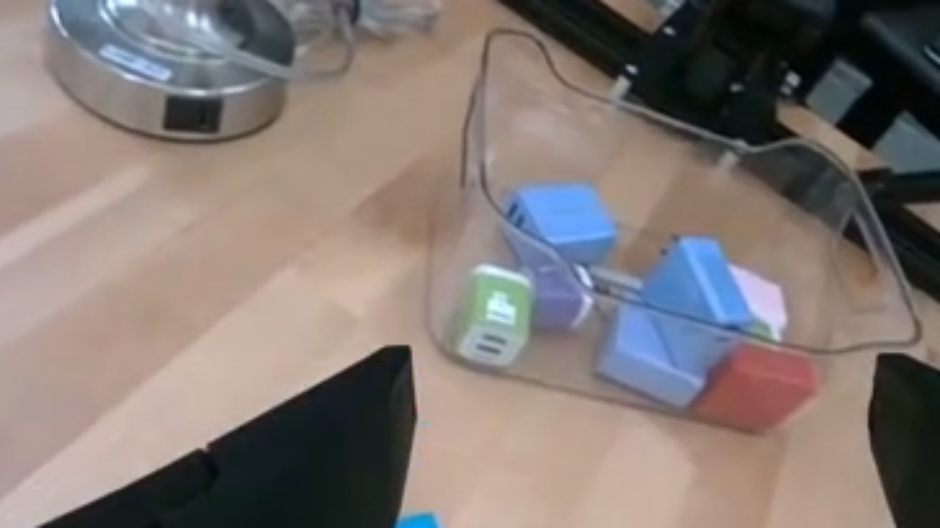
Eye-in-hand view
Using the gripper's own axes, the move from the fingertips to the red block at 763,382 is 0.098 m to the right, 0.171 m down and 0.302 m forward.
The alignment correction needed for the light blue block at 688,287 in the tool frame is 0.056 m to the right and 0.119 m down.
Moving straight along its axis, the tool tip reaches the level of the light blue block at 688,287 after 0.311 m.
